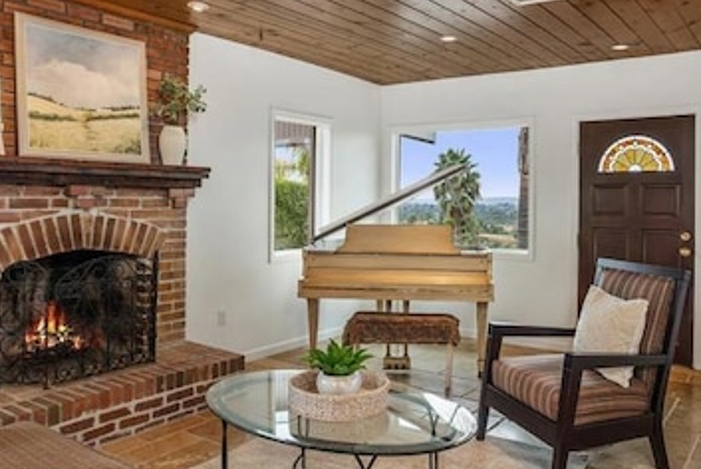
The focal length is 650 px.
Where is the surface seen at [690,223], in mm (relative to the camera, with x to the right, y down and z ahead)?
(2711, -89, 4966)

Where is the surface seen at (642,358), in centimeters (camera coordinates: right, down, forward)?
(137, 58, 295)

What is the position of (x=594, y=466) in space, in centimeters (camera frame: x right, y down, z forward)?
(122, 115, 320)

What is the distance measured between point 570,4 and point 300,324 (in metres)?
3.50

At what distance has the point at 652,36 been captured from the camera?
4.46m

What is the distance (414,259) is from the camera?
15.7 feet

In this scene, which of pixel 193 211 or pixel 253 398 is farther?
pixel 193 211

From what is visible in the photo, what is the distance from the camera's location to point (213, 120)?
4930mm

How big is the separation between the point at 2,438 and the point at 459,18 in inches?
132

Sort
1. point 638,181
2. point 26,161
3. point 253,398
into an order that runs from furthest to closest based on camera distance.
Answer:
point 638,181, point 26,161, point 253,398

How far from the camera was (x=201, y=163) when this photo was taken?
16.0 feet

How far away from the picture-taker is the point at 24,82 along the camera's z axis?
3750 mm

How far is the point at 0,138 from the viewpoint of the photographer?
11.9 feet

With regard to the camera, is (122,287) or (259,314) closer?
(122,287)

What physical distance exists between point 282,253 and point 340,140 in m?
1.28

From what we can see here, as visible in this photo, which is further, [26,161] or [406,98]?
[406,98]

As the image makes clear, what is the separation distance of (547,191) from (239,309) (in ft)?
9.31

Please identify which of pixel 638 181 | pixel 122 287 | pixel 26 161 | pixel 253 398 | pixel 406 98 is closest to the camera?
pixel 253 398

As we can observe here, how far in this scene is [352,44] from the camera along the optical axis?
16.3ft

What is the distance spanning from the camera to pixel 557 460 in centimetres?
288

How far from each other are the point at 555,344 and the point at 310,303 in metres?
2.30

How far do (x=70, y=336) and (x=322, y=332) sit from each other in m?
2.51

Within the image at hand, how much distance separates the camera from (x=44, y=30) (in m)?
3.82
